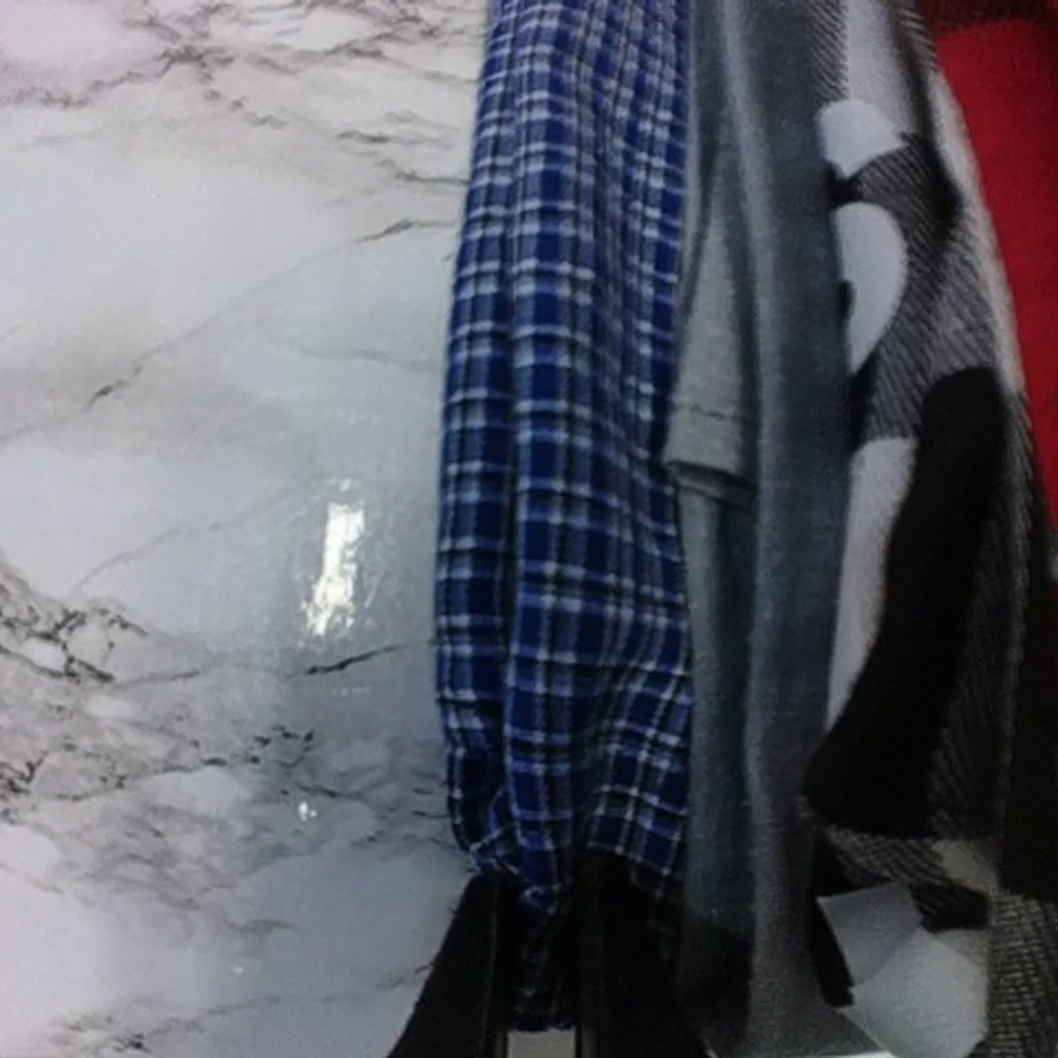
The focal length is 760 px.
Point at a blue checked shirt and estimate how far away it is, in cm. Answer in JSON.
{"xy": [563, 611], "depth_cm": 8.1}
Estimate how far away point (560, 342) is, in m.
0.084
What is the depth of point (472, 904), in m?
0.080
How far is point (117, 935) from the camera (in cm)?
8.6
